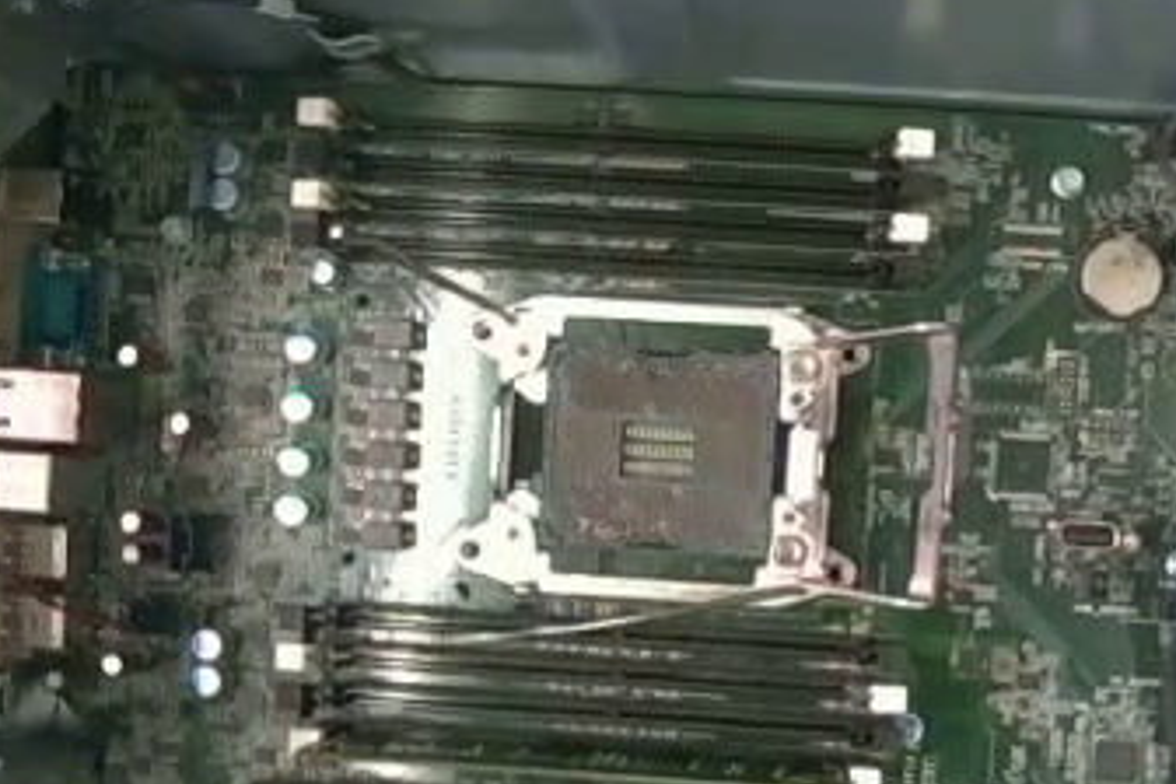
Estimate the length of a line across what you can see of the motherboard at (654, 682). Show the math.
Physical size ~ 29.5 cm
Opposite edges: (9, 657), (1152, 702)
Size in the image = sqrt((1152 - 9)**2 + (702 - 657)**2) = 1144 px
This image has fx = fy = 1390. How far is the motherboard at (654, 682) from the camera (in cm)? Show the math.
Distance = focal length * physical size / size in the image = 1390 * 29.5 / 1144 = 35.8 cm
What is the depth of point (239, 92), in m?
0.358
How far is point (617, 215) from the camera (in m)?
0.353
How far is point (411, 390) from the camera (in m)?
0.358
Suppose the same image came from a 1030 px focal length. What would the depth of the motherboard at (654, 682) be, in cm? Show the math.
Distance = focal length * physical size / size in the image = 1030 * 29.5 / 1144 = 26.6 cm
